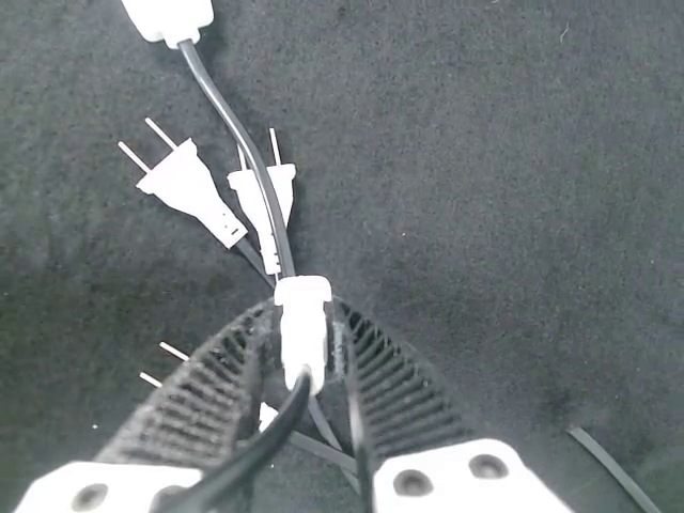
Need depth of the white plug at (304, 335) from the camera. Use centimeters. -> Maybe 11.9 cm.
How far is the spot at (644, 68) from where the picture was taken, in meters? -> 0.203 m.
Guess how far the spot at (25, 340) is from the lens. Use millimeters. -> Looks like 172 mm.
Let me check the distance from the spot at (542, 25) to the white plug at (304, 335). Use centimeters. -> That's roughly 16.5 cm.
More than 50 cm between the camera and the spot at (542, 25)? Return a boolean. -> false
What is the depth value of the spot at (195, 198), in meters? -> Somewhere near 0.172 m.
